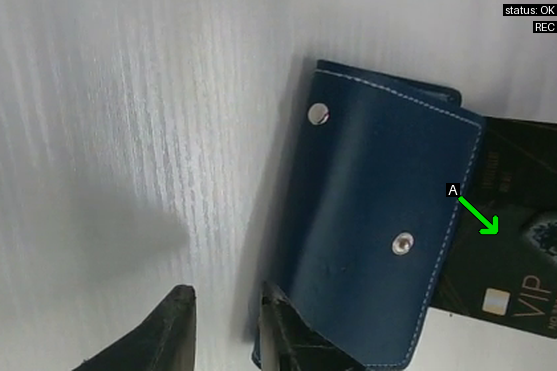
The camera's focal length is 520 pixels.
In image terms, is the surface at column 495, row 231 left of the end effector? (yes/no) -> No.
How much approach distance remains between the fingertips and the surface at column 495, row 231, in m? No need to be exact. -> 0.05
